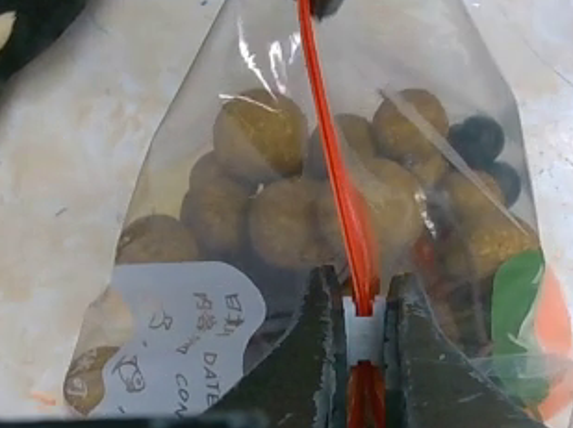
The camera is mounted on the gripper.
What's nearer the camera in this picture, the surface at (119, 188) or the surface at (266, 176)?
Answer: The surface at (266, 176)
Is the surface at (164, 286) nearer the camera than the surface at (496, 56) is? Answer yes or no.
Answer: Yes
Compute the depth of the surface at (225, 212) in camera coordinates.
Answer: About 0.182 m
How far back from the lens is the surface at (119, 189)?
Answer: About 0.380 m
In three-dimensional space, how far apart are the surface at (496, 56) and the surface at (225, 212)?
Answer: About 0.236 m
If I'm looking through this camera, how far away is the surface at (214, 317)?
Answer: About 0.168 m
